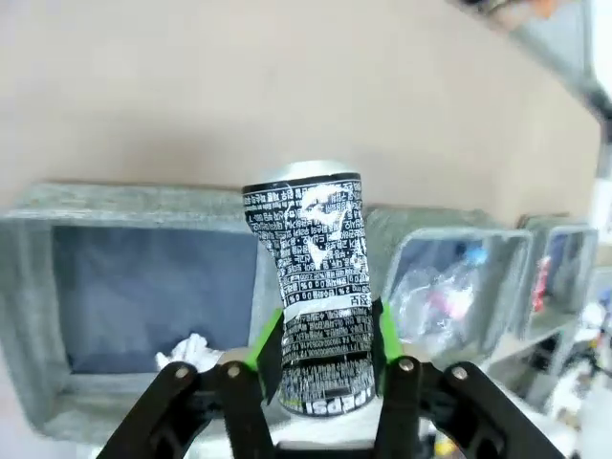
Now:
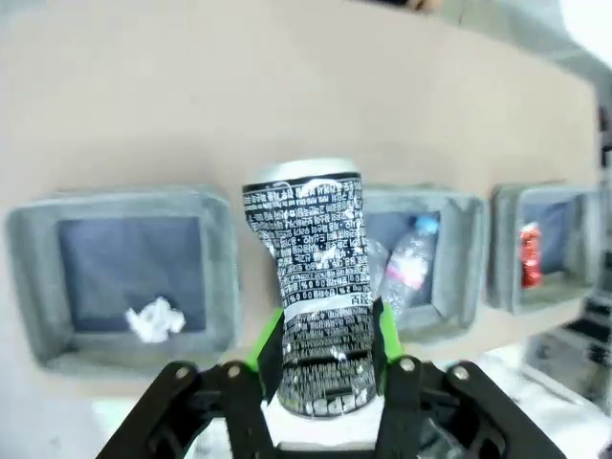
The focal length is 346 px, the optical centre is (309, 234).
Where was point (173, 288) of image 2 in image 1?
[205, 319]
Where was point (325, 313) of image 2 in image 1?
moved
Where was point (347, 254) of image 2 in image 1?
moved
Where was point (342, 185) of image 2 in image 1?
moved
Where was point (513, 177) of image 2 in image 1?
[534, 209]
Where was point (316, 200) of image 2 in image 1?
moved
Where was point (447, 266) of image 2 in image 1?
[476, 293]
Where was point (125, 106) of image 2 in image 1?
[169, 70]
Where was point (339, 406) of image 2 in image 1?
moved
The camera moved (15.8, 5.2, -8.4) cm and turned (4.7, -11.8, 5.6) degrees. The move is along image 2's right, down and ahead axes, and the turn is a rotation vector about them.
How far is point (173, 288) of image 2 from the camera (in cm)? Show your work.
Same point in image 1: (205, 319)
Lens distortion: too large to triangulate
Depth ≈ 43.1 cm
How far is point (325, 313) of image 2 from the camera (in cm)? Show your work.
Same point in image 1: it moved, so can't triangulate
Depth ≈ 13.4 cm
